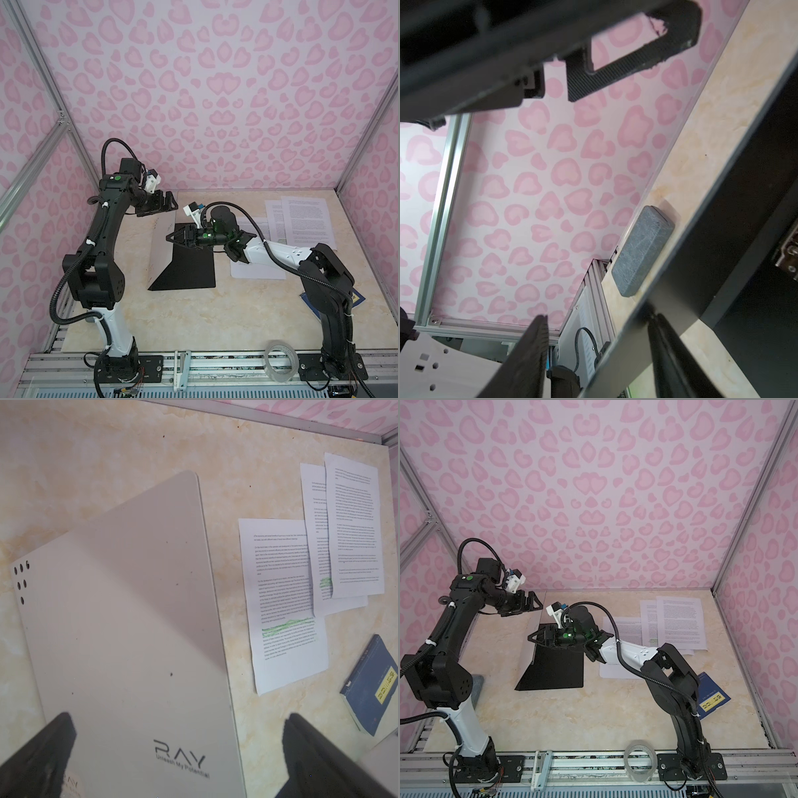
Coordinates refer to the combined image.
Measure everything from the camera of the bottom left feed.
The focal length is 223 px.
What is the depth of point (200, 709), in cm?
12.0
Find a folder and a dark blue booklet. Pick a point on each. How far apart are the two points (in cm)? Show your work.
Folder: at (125, 624), depth ≈ 14.7 cm
Dark blue booklet: at (374, 682), depth ≈ 53.3 cm
Offset across the image ≈ 53.5 cm
Depth offset = 53.3 - 14.7 = 38.6 cm
Straight-line distance = √(offset across the image² + depth offset²) = √(53.5² + 38.6²) = 66.0 cm
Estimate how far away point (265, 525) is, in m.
0.41
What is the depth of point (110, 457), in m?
0.30
